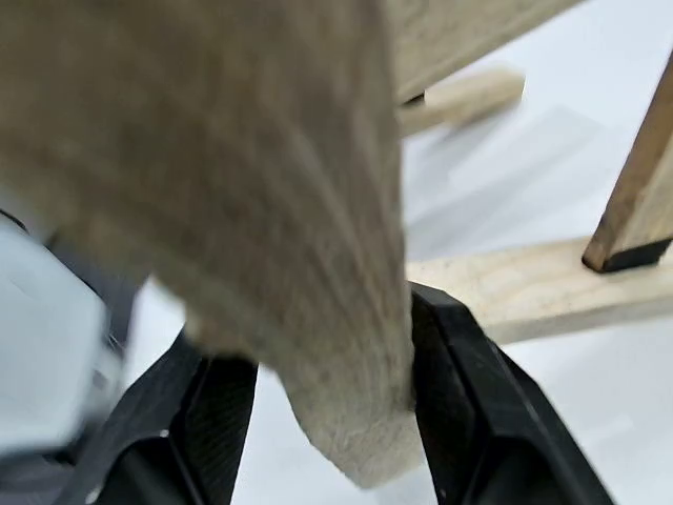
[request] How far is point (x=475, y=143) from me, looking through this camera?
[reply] Approximately 266 mm.
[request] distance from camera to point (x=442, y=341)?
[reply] Approximately 61 mm.
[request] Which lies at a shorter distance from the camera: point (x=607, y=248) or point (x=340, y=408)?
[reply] Point (x=340, y=408).
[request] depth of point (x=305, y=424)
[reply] Approximately 71 mm.
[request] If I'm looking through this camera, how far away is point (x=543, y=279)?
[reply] Approximately 100 mm.
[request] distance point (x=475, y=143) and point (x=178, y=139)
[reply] Approximately 279 mm.
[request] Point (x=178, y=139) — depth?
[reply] Approximately 40 mm.
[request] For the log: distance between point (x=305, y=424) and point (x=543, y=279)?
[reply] Approximately 83 mm.
